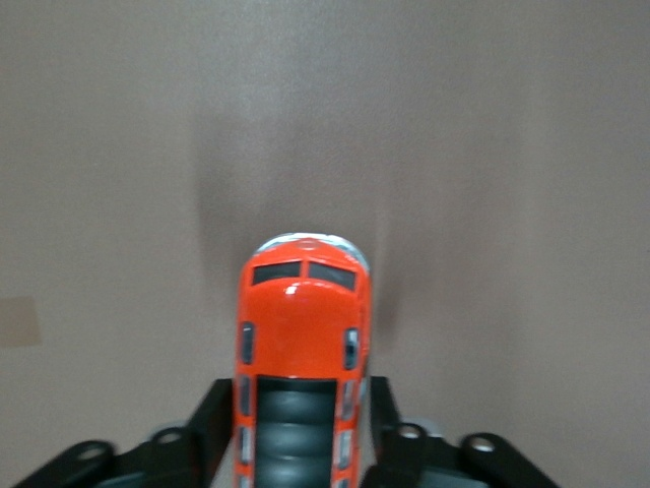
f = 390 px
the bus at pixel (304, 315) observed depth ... 131 millimeters.
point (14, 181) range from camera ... 170 millimeters.
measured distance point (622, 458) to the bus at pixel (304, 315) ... 175 millimeters.
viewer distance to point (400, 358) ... 179 millimeters.
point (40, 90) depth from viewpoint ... 166 millimeters.
